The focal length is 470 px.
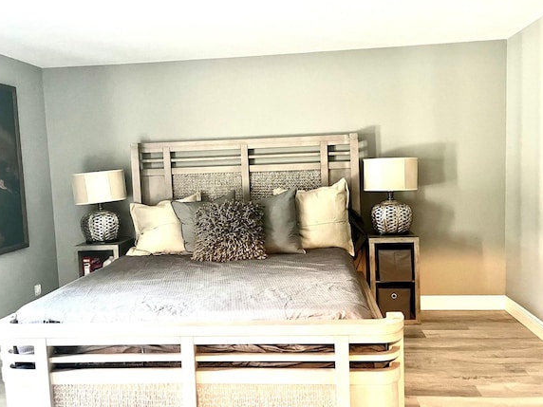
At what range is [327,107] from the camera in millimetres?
4097

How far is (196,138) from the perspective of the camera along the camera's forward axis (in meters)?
4.25

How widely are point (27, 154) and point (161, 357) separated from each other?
2.70m

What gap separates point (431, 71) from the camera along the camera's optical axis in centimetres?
398

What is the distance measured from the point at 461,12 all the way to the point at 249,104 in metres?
1.86

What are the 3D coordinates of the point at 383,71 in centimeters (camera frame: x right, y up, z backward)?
(97, 114, -403)

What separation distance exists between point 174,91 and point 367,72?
1.73 metres

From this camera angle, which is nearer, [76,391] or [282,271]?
[76,391]

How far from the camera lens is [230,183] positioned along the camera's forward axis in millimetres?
4161

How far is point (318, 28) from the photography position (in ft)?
11.1

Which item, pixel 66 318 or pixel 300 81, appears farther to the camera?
pixel 300 81

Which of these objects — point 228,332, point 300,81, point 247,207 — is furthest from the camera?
point 300,81

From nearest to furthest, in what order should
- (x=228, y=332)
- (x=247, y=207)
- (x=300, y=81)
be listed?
(x=228, y=332) < (x=247, y=207) < (x=300, y=81)

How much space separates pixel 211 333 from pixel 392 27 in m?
2.56

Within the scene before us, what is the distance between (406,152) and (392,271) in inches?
41.6

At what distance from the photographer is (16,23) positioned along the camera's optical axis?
3024 millimetres

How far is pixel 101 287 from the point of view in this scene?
2.72m

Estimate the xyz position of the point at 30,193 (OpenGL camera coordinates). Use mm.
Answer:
(-2081, 91, -4104)

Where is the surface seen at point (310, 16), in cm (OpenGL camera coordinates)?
(26, 125, -310)

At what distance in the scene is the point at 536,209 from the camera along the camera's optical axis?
11.4 feet

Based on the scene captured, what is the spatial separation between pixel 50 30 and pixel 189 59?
4.03ft

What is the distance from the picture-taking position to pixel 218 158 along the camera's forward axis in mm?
4198

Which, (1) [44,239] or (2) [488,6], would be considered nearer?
(2) [488,6]
